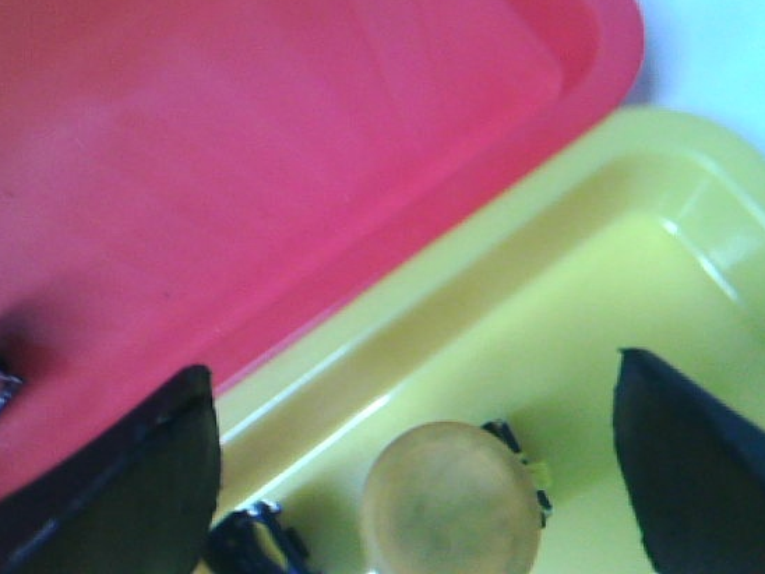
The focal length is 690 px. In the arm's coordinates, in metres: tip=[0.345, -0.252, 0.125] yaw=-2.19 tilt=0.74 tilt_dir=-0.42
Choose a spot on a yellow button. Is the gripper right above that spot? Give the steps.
Yellow button: pixel (448, 497)
Going straight down, the gripper lands at: (457, 429)
Gap right in the picture ~ -0.003 m
Gap up in the picture ~ -0.013 m
Picture right, in the arm's axes = (cos(yaw), sin(yaw)) = (cos(-2.19), sin(-2.19)) = (-0.580, -0.814)
Picture up, in the arm's axes = (-sin(yaw), cos(yaw)) = (0.814, -0.580)
Move = gap right * picture right + gap up * picture up = -0.003 * (-0.580, -0.814) + (-0.013) * (0.814, -0.580) = (-0.009, 0.010) m
Target = tip + move = (0.345, -0.252) + (-0.009, 0.010) = (0.336, -0.242) m
Length of the move = sqrt((-0.009)**2 + 0.010**2) = 0.013 m
Lined up (within 0.02 m)? 0.013 < 0.02, so yes
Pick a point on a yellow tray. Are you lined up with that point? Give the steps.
Yellow tray: pixel (693, 254)
Going straight down, the gripper lands at: (457, 429)
Gap right in the picture ~ 0.068 m
Gap up in the picture ~ 0.057 m
Picture right, in the arm's axes = (cos(yaw), sin(yaw)) = (cos(-2.19), sin(-2.19)) = (-0.580, -0.814)
Picture up, in the arm's axes = (-sin(yaw), cos(yaw)) = (0.814, -0.580)
Move = gap right * picture right + gap up * picture up = 0.068 * (-0.580, -0.814) + 0.057 * (0.814, -0.580) = (0.007, -0.088) m
Target = tip + move = (0.345, -0.252) + (0.007, -0.088) = (0.352, -0.340) m
Length of the move = sqrt(0.007**2 + (-0.088)**2) = 0.088 m
Lined up (within 0.02 m)? 0.088 >= 0.02, so no
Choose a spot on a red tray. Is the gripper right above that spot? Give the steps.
Red tray: pixel (247, 113)
Going straight down, the gripper lands at: (457, 429)
Gap right in the picture ~ -0.087 m
Gap up in the picture ~ 0.127 m
Picture right, in the arm's axes = (cos(yaw), sin(yaw)) = (cos(-2.19), sin(-2.19)) = (-0.580, -0.814)
Picture up, in the arm's axes = (-sin(yaw), cos(yaw)) = (0.814, -0.580)
Move = gap right * picture right + gap up * picture up = -0.087 * (-0.580, -0.814) + 0.127 * (0.814, -0.580) = (0.154, -0.003) m
Target = tip + move = (0.345, -0.252) + (0.154, -0.003) = (0.499, -0.255) m
Length of the move = sqrt(0.154**2 + (-0.003)**2) = 0.154 m
Lined up (within 0.02 m)? 0.154 >= 0.02, so no
